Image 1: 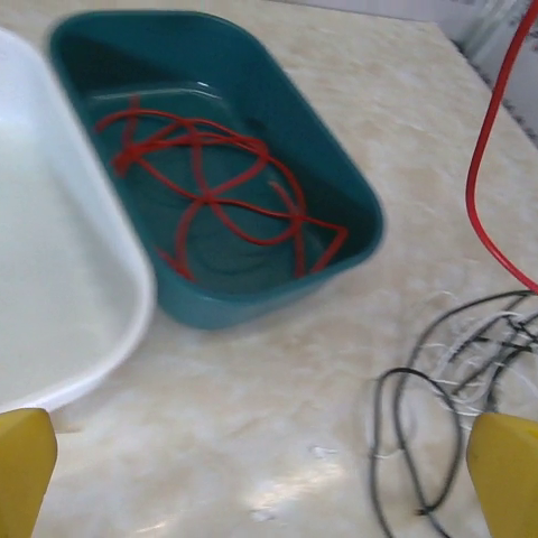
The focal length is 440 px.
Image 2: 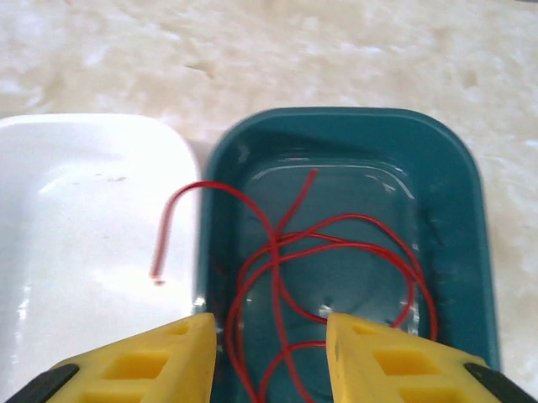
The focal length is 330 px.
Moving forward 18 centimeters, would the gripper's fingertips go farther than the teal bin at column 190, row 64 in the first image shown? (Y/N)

N

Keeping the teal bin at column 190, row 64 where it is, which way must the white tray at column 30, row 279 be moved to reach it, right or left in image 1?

right

